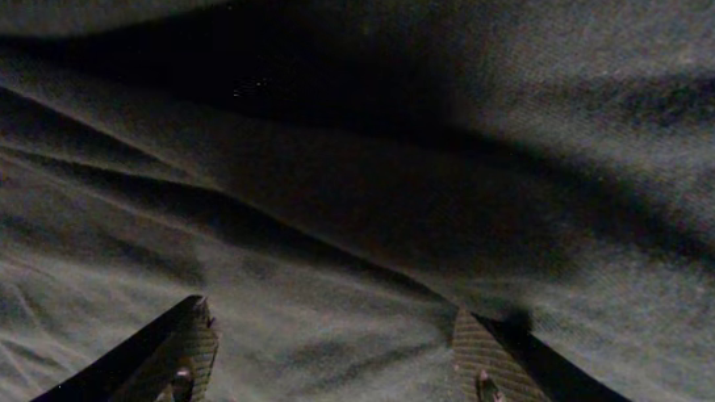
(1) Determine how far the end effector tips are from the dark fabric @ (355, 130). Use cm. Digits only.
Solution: 4.4
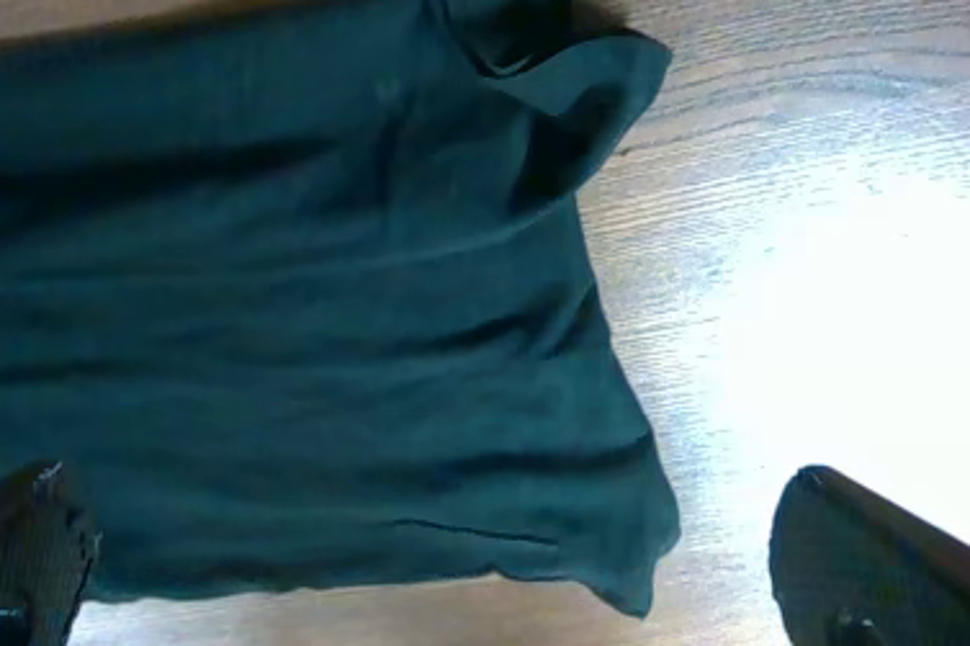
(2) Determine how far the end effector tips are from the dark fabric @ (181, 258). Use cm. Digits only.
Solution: 25.0
